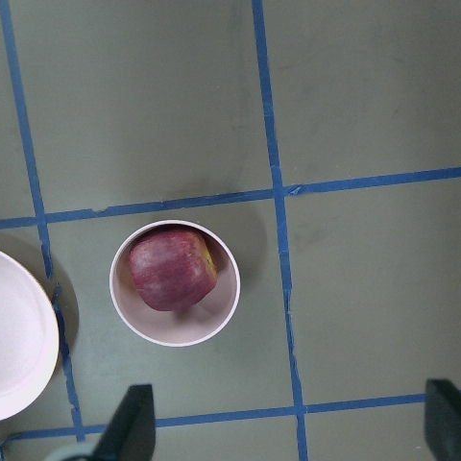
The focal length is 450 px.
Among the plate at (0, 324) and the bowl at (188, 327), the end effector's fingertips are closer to the bowl.
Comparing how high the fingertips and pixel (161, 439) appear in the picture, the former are higher.
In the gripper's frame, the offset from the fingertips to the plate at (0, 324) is 0.278 m left, 0.070 m down and 0.295 m forward.
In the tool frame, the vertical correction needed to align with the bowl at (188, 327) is 0.064 m down.
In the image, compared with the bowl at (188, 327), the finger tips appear lower.
